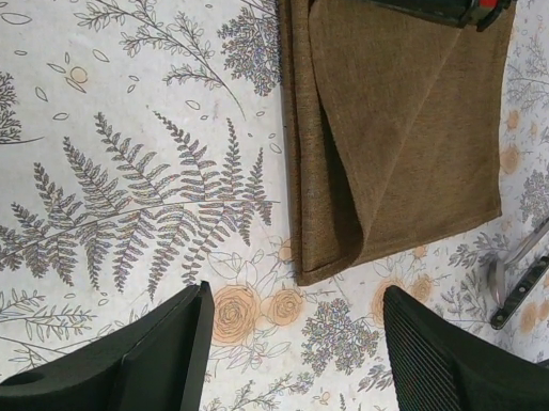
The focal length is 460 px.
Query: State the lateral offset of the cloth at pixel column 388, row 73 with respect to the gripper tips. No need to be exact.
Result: right: 0.06 m
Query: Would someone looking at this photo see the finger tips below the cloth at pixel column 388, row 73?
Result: yes
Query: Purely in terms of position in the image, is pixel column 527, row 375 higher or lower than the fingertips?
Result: lower
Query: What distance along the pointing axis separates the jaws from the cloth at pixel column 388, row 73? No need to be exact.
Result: 0.21 m
